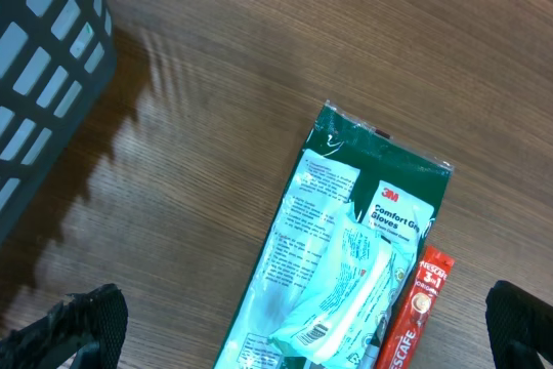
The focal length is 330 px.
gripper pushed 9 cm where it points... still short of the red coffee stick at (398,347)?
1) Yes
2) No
1) Yes
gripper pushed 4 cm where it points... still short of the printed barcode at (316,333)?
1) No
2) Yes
2) Yes
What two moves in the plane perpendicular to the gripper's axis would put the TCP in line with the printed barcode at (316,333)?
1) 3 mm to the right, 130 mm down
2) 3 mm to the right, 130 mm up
1) 3 mm to the right, 130 mm down
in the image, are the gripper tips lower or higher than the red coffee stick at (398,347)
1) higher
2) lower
1) higher
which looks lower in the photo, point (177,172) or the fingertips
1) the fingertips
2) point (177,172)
1) the fingertips
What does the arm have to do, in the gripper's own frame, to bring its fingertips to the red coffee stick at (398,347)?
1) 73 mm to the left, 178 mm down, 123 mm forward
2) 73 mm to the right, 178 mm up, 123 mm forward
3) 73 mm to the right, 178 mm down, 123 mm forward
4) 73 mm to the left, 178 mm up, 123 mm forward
3) 73 mm to the right, 178 mm down, 123 mm forward
